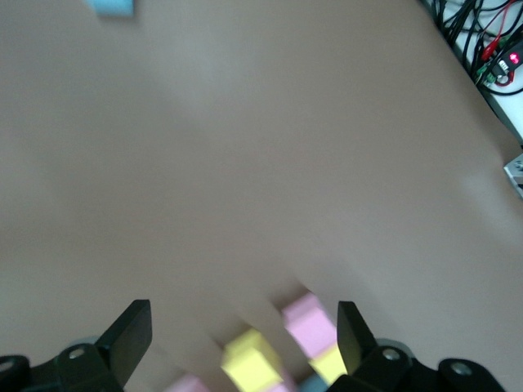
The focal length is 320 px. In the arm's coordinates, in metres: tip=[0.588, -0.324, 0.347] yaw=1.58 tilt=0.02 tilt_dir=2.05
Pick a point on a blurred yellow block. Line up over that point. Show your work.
Blurred yellow block: at (249, 359)
Going straight down, the gripper lands at: (253, 220)
Offset right in the picture ≈ -0.009 m
Offset up in the picture ≈ -0.211 m
Picture right, in the arm's axes = (cos(yaw), sin(yaw)) = (cos(1.58), sin(1.58)) = (-0.009, 1.000)
Picture up, in the arm's axes = (-sin(yaw), cos(yaw)) = (-1.000, -0.009)
Move = offset right · picture right + offset up · picture up = -0.009 · (-0.009, 1.000) + (-0.211) · (-1.000, -0.009) = (0.211, -0.007) m
Target = tip + move = (0.588, -0.324) + (0.211, -0.007) = (0.799, -0.331) m
Length of the move = √(0.211² + (-0.007)²) = 0.211 m
Lined up to begin with (within 0.02 m)? 0.211 ≥ 0.02, so no
